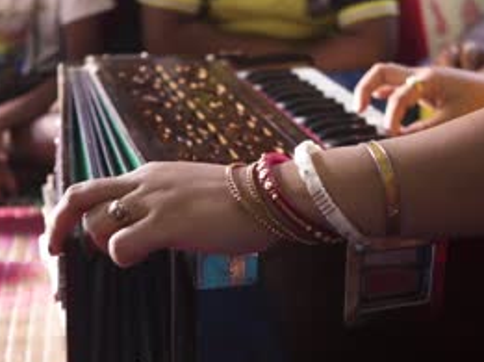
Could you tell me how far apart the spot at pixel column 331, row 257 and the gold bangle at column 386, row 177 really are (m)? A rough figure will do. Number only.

0.08

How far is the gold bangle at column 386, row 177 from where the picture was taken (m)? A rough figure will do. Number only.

0.90

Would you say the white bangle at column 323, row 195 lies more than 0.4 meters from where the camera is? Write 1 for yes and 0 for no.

1

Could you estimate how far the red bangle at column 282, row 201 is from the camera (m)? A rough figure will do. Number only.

0.90

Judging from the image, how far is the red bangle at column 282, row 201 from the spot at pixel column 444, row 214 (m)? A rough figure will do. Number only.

0.10

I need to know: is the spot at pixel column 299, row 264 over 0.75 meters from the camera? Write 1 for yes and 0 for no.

1

